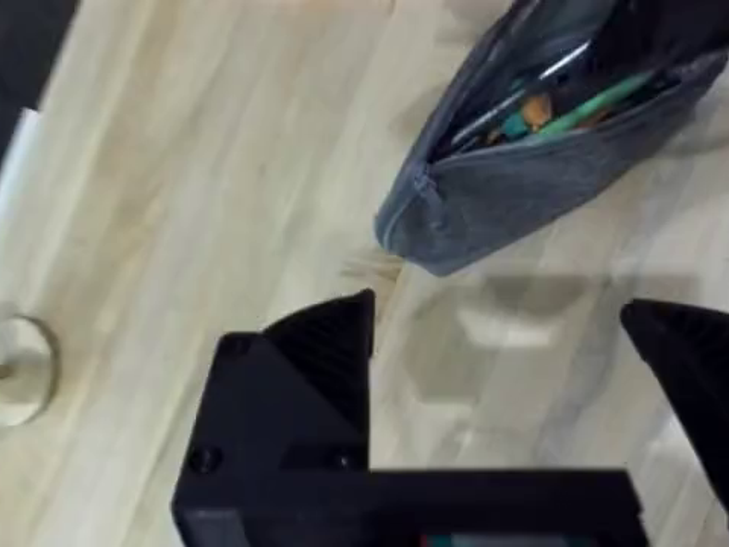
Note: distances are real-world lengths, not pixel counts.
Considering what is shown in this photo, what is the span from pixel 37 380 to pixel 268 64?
0.355 meters

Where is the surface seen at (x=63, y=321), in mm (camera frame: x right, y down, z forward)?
(-280, 45, 519)

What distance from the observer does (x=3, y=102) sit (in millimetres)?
1748

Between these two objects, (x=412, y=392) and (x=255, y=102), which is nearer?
(x=412, y=392)

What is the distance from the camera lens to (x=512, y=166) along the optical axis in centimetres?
32.8

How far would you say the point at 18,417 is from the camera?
1.691 feet

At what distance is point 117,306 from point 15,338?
113 millimetres

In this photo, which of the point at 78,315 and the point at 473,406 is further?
the point at 78,315

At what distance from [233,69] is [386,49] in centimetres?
14.0

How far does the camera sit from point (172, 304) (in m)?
0.485

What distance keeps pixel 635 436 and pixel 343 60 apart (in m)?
0.358

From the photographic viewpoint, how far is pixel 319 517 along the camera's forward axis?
108 mm

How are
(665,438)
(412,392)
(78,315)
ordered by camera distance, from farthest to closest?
(78,315)
(412,392)
(665,438)

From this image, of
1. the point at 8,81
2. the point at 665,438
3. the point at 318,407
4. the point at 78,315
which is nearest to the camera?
the point at 318,407

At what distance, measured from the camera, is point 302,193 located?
0.456 meters

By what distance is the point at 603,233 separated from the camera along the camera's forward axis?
1.256ft

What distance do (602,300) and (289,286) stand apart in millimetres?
237

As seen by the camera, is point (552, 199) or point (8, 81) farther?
point (8, 81)

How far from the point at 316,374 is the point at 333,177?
1.039 feet

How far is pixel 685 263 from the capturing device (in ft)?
1.199

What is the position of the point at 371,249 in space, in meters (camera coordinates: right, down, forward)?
(0.005, -0.018, 0.434)

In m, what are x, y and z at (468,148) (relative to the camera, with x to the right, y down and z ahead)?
(0.069, -0.083, 0.366)

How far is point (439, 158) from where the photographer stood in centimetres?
34.0
